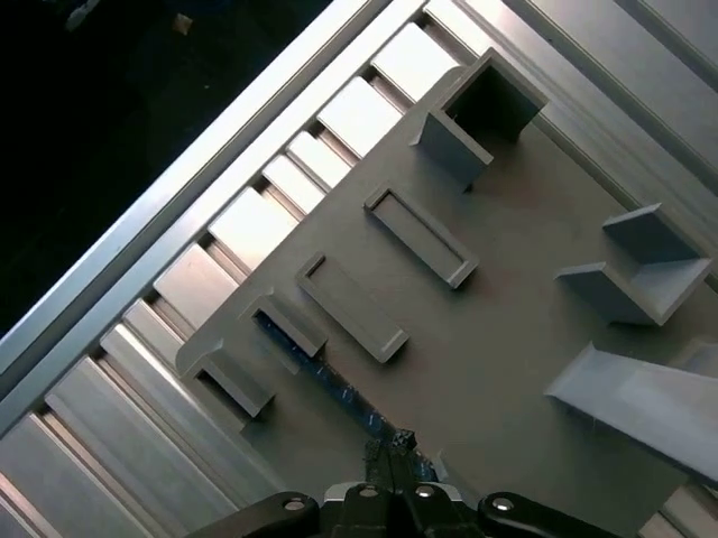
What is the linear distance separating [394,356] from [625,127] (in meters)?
0.16

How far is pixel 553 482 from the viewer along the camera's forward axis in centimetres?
21.0

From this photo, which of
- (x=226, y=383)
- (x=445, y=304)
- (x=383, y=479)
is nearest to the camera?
(x=383, y=479)

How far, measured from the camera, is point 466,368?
212mm

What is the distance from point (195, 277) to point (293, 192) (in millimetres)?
65

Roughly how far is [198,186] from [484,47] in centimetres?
16.3

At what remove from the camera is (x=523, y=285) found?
8.40 inches

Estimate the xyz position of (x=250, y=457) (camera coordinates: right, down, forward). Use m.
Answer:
(-0.052, 0.090, 0.217)

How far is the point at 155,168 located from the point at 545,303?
41.02 inches

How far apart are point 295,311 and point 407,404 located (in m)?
0.07

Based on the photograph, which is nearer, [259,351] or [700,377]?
[700,377]

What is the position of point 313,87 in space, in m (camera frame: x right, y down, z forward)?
(-0.022, -0.096, 0.227)

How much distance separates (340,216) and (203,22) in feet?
3.61

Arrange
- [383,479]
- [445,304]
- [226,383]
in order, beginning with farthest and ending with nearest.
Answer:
[445,304] > [226,383] > [383,479]

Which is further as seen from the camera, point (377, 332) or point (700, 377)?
point (377, 332)

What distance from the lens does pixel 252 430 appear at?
0.701ft

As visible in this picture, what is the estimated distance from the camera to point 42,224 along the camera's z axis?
1.04 meters

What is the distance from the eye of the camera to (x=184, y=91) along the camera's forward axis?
1.06 m

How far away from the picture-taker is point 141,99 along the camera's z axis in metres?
1.06

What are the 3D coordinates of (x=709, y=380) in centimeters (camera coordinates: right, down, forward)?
(10.7, 3.2, 13.4)

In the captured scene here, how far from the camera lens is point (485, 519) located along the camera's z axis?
105mm

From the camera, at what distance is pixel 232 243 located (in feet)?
0.73

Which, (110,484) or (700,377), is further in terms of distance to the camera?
(110,484)
